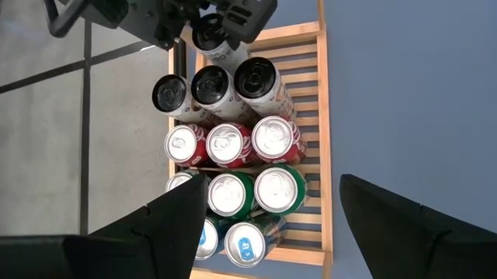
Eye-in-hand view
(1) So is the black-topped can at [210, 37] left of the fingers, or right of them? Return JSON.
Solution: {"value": "left"}
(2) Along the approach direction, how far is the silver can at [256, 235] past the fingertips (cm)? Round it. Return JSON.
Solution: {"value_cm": 14}
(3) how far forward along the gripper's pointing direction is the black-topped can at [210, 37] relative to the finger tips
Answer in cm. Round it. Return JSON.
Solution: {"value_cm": 25}
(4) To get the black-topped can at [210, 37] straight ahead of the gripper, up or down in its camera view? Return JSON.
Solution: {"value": "up"}
